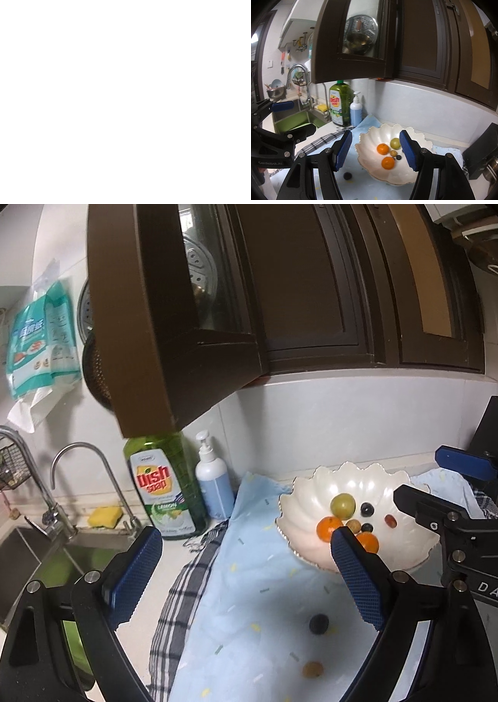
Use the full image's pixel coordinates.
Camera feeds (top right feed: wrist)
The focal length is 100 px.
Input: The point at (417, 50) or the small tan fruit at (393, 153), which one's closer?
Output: The small tan fruit at (393, 153) is in front.
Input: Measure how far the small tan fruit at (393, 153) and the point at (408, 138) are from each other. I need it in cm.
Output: It's about 25.6 cm.
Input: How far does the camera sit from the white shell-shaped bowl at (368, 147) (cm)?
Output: Roughly 33.7 cm from the viewpoint.
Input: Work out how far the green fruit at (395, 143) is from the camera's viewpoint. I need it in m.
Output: The depth is 0.339 m.
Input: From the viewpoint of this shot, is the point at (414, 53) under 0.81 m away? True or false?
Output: true
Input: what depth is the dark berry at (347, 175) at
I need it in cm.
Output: That's 21.7 cm.
